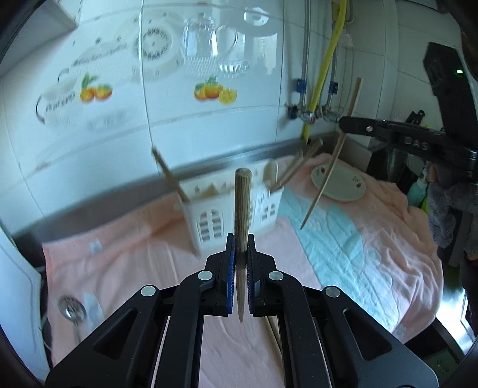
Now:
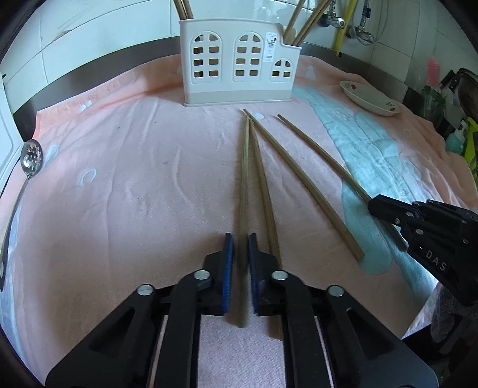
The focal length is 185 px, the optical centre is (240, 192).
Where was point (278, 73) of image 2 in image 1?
[266, 216]
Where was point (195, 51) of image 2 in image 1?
[201, 224]
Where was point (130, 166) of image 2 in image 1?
hidden
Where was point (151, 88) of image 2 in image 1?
[155, 230]
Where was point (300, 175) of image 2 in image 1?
hidden
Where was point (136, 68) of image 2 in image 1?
[136, 212]
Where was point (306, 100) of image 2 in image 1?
[287, 219]
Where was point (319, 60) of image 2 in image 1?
[292, 158]
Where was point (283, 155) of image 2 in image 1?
hidden
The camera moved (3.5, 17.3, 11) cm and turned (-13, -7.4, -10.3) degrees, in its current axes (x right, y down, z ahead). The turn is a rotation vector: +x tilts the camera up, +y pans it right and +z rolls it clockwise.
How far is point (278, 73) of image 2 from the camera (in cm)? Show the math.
Match in image 1: (266, 216)
Lens distortion: too large to triangulate
Depth by eye ≈ 25.1 cm
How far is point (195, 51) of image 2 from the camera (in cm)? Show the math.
Match in image 1: (201, 224)
Lens distortion: too large to triangulate
Depth by eye ≈ 19.5 cm
